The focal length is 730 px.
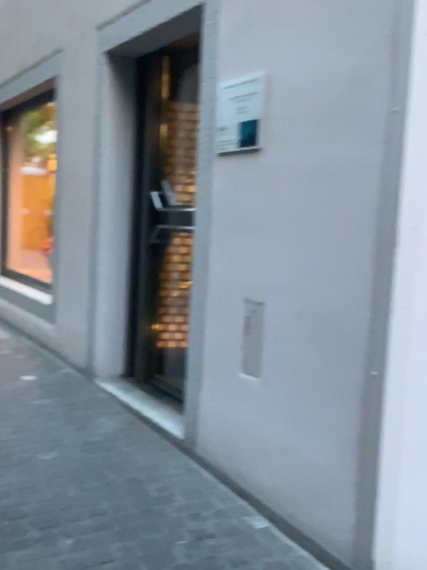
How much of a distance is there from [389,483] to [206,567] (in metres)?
0.69

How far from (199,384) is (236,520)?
75 cm

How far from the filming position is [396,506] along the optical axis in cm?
231

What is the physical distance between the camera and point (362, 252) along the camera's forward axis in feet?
7.90

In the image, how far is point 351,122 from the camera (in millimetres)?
2454

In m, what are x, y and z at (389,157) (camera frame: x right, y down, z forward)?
(0.55, -0.40, 2.28)

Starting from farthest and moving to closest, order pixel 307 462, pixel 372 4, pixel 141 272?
pixel 141 272
pixel 307 462
pixel 372 4

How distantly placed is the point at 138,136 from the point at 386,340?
109 inches

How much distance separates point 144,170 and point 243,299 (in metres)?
1.76

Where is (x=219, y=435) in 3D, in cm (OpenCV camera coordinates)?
(3, 67, 327)

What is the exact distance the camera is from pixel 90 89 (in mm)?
4806

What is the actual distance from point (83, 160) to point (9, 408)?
176cm

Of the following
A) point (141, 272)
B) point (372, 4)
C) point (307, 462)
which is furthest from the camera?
point (141, 272)

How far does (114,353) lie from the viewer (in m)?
4.77

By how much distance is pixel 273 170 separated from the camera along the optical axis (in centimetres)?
290

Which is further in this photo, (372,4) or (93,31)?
(93,31)

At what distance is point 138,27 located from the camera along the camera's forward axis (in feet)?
13.7

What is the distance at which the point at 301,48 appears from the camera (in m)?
2.72

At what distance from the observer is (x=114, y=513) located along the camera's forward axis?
2.84 m

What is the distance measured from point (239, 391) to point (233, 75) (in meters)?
1.37

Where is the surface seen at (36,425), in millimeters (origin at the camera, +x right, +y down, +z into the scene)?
(-922, 730, 3825)

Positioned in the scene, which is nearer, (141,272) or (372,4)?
(372,4)
